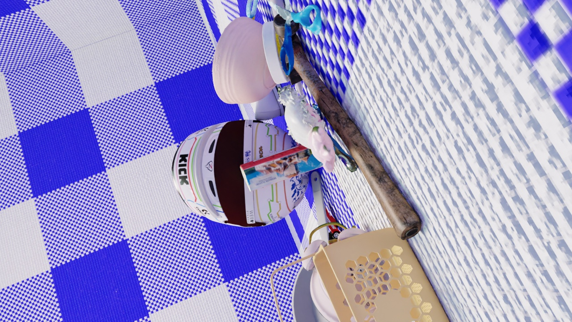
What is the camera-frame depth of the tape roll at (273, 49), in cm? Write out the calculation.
Opposite edges: (265, 22), (282, 83)
Real size parallel to the image plane: about 9.8 cm
Apparent size = sqrt((282 - 265)^2 + (83 - 22)^2) = 63 px
Focal length: about 410 px
Depth = focal length * real size / apparent size = 410 * 9.8 / 63 = 63.8 cm
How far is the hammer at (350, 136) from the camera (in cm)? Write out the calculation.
Opposite edges: (292, 42), (418, 232)
Real size parallel to the image plane: about 27.7 cm
Apparent size = sqrt((418 - 292)^2 + (232 - 42)^2) = 228 px
Depth = focal length * real size / apparent size = 410 * 27.7 / 228 = 49.8 cm
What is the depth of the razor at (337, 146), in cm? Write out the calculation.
Opposite edges: (311, 104), (356, 170)
Real size parallel to the image plane: about 11.3 cm
Apparent size = sqrt((356 - 311)^2 + (170 - 104)^2) = 80 px
Depth = focal length * real size / apparent size = 410 * 11.3 / 80 = 57.9 cm
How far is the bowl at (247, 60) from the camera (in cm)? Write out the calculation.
Opposite edges: (244, 16), (244, 103)
Real size parallel to the image plane: about 15.0 cm
Apparent size = 103 - 16 = 87 px
Depth = focal length * real size / apparent size = 410 * 15.0 / 87 = 70.7 cm
